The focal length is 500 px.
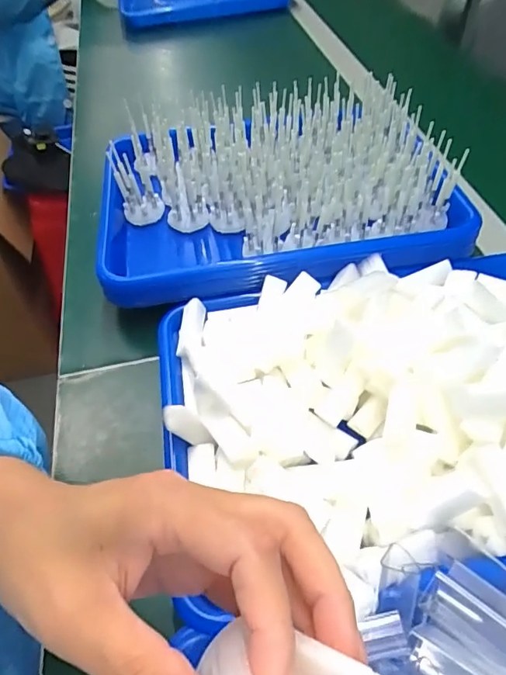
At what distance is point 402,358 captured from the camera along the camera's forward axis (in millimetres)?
318

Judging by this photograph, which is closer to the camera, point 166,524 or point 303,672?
point 303,672

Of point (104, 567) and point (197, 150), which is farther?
point (197, 150)

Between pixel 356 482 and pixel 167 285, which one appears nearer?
pixel 356 482

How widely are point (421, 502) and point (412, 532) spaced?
0.056 ft

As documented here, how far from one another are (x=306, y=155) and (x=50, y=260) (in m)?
0.81

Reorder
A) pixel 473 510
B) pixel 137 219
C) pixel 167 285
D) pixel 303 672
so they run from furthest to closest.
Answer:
pixel 137 219, pixel 167 285, pixel 473 510, pixel 303 672

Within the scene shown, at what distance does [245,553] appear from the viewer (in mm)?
159

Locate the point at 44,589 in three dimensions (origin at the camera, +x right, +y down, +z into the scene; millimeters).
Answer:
(-71, 85, 171)

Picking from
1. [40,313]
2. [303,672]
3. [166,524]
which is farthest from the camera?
[40,313]

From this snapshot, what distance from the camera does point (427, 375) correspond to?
1.012 feet

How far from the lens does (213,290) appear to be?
41.9 cm

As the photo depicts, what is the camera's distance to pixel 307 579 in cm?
17.7

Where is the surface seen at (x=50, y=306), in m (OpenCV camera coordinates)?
(-0.443, -0.067, 1.101)

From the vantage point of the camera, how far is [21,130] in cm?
114.9

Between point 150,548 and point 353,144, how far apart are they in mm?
436

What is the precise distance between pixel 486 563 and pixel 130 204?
0.41 meters

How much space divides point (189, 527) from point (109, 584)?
0.114 ft

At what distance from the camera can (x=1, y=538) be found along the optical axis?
191mm

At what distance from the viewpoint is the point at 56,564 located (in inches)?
6.80

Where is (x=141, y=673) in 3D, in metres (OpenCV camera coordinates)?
(-0.034, 0.104, 0.155)

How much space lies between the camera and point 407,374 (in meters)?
0.31

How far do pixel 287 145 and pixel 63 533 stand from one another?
47.2 centimetres
